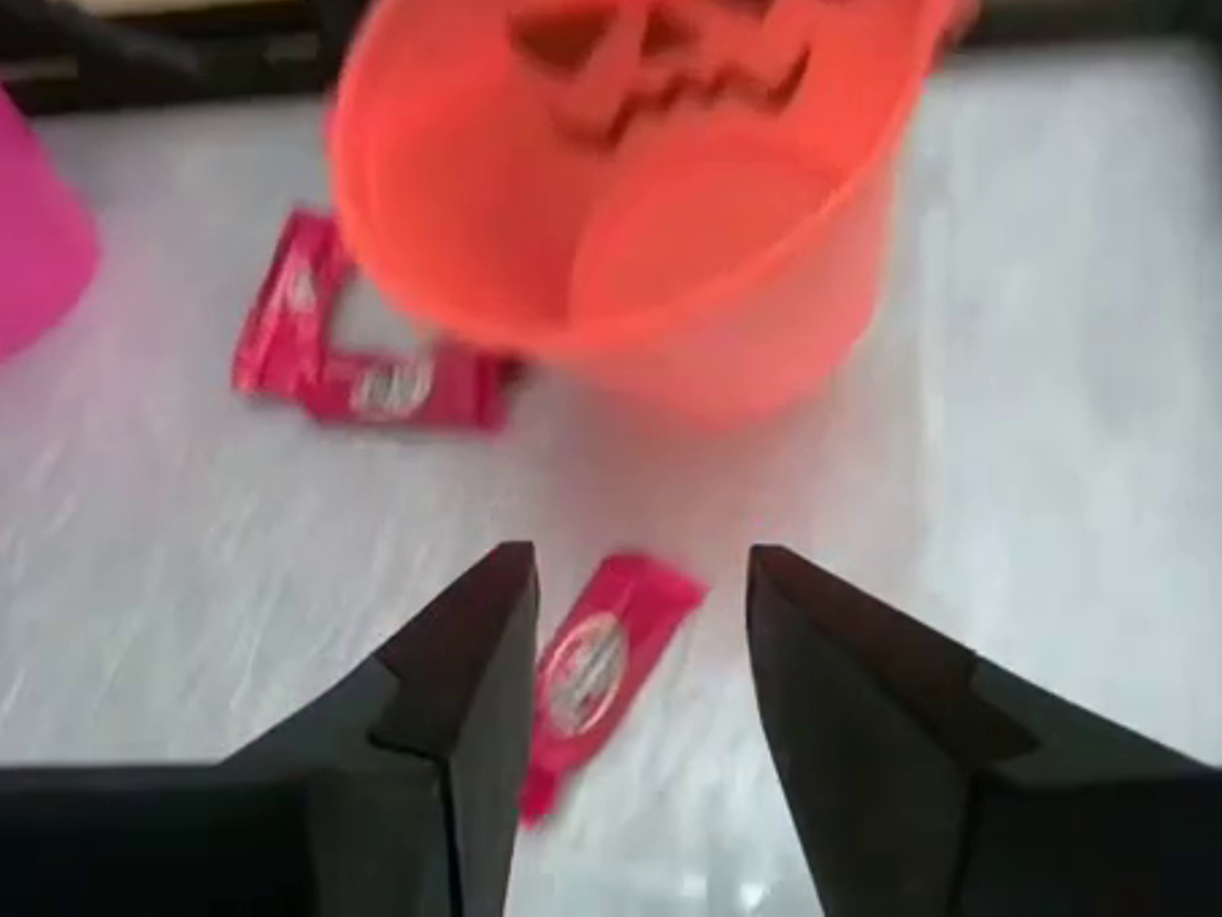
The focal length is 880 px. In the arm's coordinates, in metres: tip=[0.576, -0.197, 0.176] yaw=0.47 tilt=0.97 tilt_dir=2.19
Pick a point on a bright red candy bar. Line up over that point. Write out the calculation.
Bright red candy bar: at (642, 596)
Where the gripper would land: (717, 830)
Gap right in the image ≈ -0.018 m
Gap up in the image ≈ 0.071 m
Image right, in the arm's axes = (cos(yaw), sin(yaw)) = (cos(0.47), sin(0.47)) = (0.892, 0.453)
Image up, in the arm's axes = (-sin(yaw), cos(yaw)) = (-0.453, 0.892)
Move = gap right * image right + gap up * image up = -0.018 * (0.892, 0.453) + 0.071 * (-0.453, 0.892) = (-0.048, 0.055) m
Goal = tip + move = (0.576, -0.197) + (-0.048, 0.055) = (0.528, -0.142) m
Distance to move = sqrt((-0.048)^2 + 0.055^2) = 0.073 m
Lined up already (within 0.02 m)? 0.073 >= 0.02, so no
